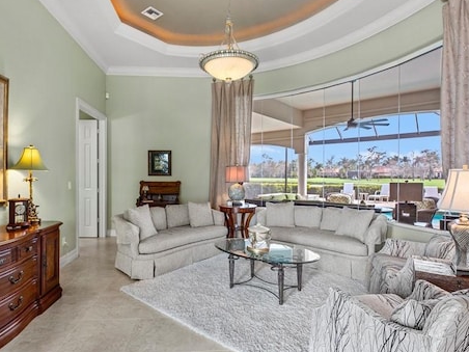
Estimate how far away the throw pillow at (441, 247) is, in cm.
273.0
